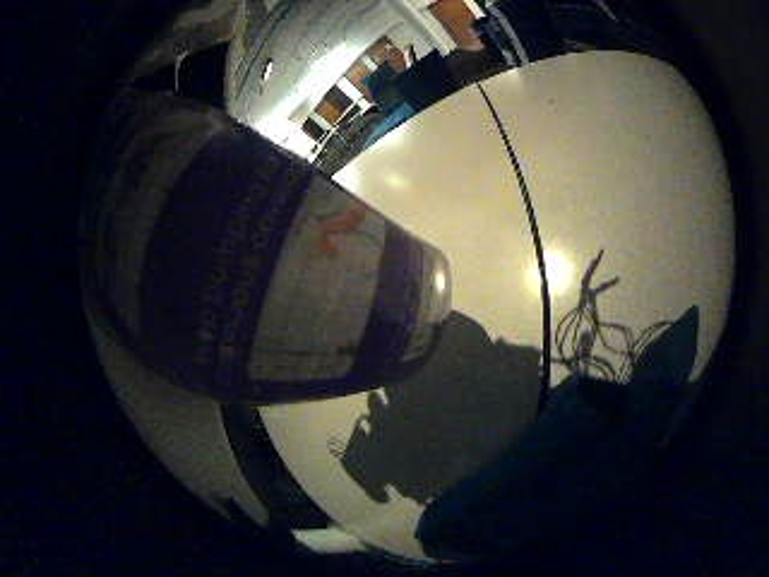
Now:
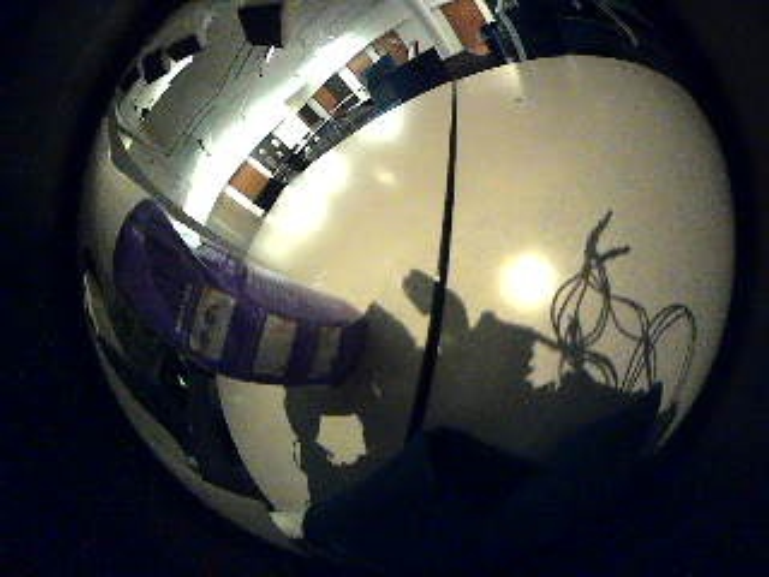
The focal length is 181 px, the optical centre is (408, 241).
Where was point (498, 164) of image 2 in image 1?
[558, 165]
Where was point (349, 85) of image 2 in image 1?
[349, 95]
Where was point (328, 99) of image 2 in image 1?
[329, 111]
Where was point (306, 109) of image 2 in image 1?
[309, 123]
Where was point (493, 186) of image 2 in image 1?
[560, 184]
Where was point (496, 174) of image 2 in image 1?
[559, 174]
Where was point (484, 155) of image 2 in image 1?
[542, 156]
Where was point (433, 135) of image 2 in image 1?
[484, 139]
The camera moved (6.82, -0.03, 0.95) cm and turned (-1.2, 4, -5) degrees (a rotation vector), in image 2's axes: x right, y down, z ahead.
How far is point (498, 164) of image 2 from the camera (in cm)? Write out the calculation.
Same point in image 1: (558, 165)
Lens distortion: too large to triangulate
Depth ≈ 13.6 cm
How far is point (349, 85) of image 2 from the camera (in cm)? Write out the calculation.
Same point in image 1: (349, 95)
Lens distortion: too large to triangulate
Depth ≈ 338.5 cm
